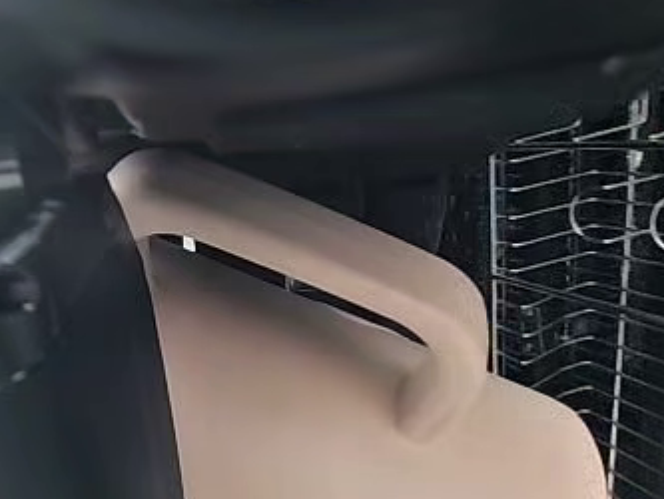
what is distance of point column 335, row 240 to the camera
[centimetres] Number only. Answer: 9.4
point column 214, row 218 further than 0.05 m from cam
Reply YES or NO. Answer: YES
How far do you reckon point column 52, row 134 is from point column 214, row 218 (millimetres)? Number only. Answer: 29
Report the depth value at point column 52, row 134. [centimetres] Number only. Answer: 6.0
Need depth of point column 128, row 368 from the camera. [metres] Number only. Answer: 0.071
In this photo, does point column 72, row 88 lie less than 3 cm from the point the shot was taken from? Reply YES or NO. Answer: NO
